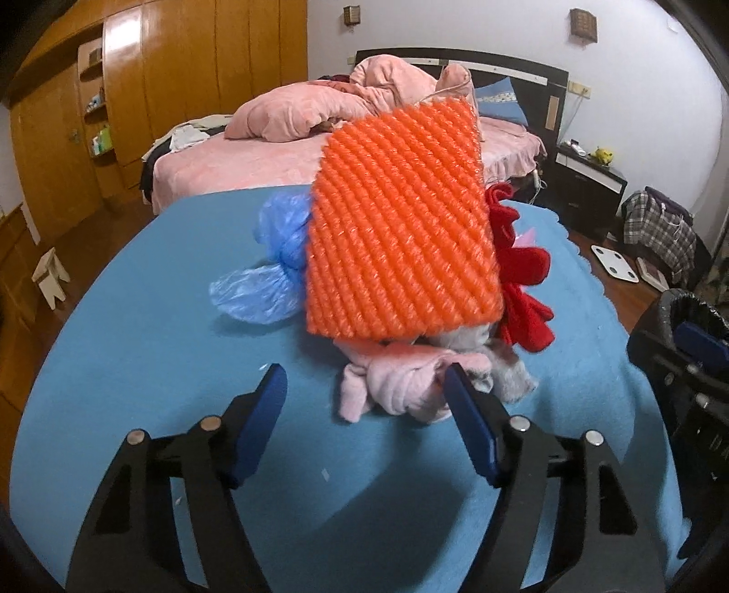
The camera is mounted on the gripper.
Quick one: depth of point (x=525, y=126), in mm? Leave out the unit.
1330

Could you work out the distance between point (x=525, y=126) and point (x=186, y=239), in mm? Leave out the unit.
1936

What's the camera depth reading for point (x=298, y=333), in mm? Leave out the unit.
177

